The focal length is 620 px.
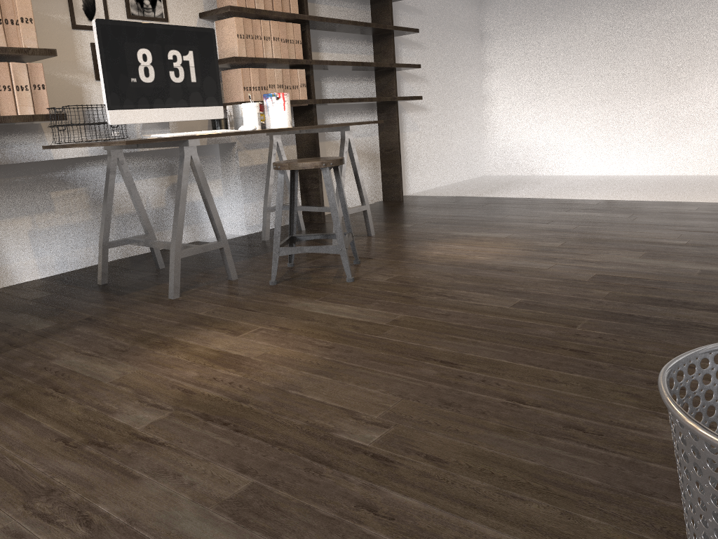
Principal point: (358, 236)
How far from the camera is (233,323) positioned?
7.24ft

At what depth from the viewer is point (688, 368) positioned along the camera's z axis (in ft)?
5.17

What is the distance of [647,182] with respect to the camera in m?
5.14

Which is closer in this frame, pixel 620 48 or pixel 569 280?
pixel 569 280

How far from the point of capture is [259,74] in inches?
144

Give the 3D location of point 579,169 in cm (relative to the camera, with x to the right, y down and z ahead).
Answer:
(212, -65, 596)

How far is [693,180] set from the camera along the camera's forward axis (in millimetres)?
5030

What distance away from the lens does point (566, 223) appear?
11.8 ft

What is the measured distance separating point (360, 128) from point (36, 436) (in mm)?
3721

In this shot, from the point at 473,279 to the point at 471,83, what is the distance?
4.11 m

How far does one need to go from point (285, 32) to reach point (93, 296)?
1.99 meters

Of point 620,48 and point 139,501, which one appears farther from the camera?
point 620,48

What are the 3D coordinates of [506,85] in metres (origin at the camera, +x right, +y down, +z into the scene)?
(1.48, -1.52, 6.25)

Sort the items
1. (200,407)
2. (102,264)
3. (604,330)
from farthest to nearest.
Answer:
(102,264), (604,330), (200,407)

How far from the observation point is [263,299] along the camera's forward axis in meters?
2.49

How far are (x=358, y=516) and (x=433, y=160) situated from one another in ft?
15.9

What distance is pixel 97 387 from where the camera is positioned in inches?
68.1

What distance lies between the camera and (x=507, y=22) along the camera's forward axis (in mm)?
6117

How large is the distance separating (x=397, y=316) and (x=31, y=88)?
1.85m

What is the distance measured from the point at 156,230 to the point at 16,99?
1.21m

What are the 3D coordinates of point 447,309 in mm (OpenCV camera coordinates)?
(312, 256, 2186)

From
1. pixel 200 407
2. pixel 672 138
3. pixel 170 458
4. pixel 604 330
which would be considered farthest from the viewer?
pixel 672 138

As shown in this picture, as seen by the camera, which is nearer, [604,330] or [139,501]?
[139,501]
